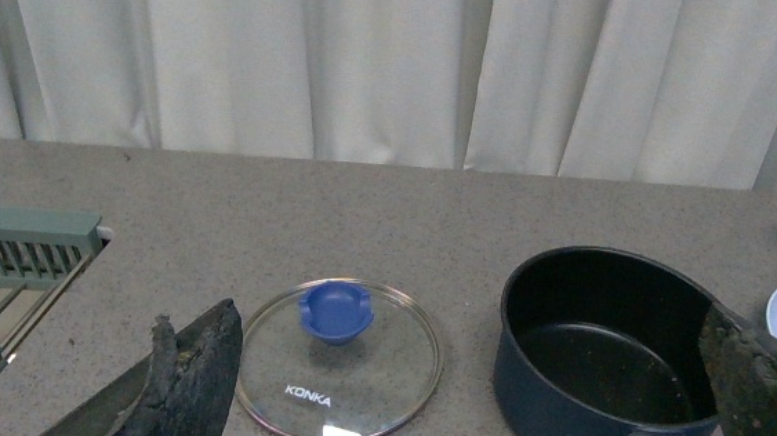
How should I move — left/right, up/down — so the gripper aims at the lid at [341, 355]? Tell me briefly.
Answer:
You'd go 7.0 cm to the left and 25.2 cm down.
Please tell me the depth of the lid at [341, 355] as seen from the camera. Tell me briefly.
Answer:
The depth is 44.7 cm.
